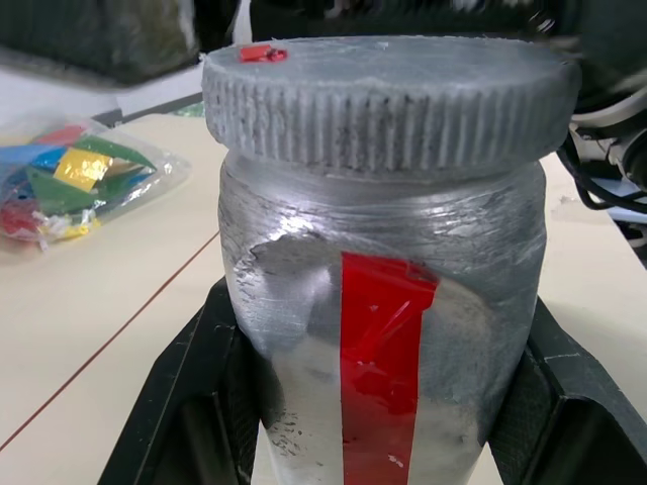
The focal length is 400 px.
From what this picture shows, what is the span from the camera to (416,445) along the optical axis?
6.5cm

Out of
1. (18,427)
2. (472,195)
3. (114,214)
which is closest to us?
(472,195)

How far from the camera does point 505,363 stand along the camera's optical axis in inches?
2.41

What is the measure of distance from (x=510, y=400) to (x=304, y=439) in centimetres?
3.5

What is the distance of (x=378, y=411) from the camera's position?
61 millimetres

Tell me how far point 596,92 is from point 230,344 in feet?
0.234

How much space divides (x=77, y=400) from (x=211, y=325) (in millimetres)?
210

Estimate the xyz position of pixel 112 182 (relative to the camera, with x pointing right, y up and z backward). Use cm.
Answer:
(-20.3, 5.9, -38.3)

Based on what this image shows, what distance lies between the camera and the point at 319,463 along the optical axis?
0.071 meters

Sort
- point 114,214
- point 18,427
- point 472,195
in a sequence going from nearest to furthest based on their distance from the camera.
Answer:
point 472,195, point 18,427, point 114,214

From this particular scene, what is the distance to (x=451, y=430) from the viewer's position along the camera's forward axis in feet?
0.210

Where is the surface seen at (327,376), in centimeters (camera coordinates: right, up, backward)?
(0.1, -2.0, -6.0)

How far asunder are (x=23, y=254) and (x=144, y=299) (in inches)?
5.78

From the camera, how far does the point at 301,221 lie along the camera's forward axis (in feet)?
0.180

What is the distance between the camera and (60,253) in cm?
35.3

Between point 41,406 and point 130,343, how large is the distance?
0.056 metres

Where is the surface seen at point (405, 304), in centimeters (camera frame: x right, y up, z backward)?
(1.1, -0.8, -5.4)

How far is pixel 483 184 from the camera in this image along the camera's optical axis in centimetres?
5.3

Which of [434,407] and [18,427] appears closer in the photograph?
[434,407]

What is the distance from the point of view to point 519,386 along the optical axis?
0.064 m

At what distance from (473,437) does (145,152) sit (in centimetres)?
44.4

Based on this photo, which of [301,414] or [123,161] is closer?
[301,414]
